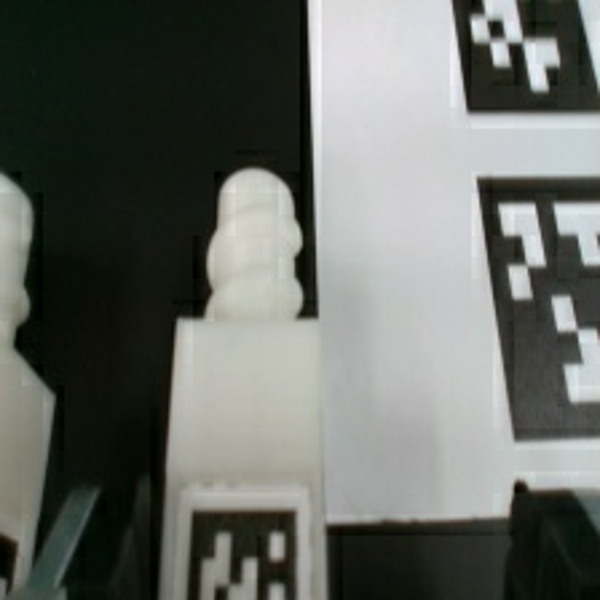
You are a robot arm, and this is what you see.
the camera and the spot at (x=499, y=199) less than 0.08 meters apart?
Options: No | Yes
No

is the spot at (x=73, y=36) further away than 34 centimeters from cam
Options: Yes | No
No

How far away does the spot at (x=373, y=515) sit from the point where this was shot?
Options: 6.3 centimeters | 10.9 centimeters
10.9 centimeters

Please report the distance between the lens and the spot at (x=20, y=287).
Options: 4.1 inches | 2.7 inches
4.1 inches

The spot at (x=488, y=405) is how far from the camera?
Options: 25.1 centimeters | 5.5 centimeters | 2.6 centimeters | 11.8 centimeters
11.8 centimeters

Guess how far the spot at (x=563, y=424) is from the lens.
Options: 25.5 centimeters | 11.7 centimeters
11.7 centimeters

